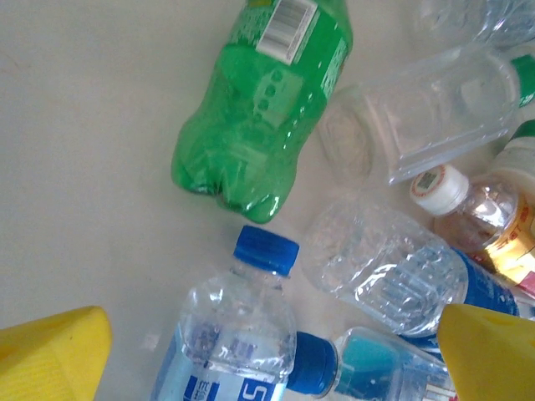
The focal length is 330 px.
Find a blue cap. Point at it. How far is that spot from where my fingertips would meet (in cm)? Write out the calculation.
Where the fingertips would meet: at (273, 322), depth ≈ 9.4 cm
Blue cap: at (261, 248), depth ≈ 16.6 cm
Forward = object depth - fingertip depth = 16.6 - 9.4 = 7.2 cm
Right of the fingertips ≈ -0.5 cm
Down from the fingertips ≈ -1.0 cm
Distance = √(forward² + right² + down²) = √(7.2² + (-0.5)² + (-1.0)²) = 7.3 cm
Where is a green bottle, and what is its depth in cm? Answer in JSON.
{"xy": [279, 63], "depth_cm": 14.2}
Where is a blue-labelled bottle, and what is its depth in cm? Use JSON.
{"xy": [231, 351], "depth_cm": 15.0}
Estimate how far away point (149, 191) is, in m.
0.185
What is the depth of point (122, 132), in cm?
18.0
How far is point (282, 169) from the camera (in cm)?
15.4
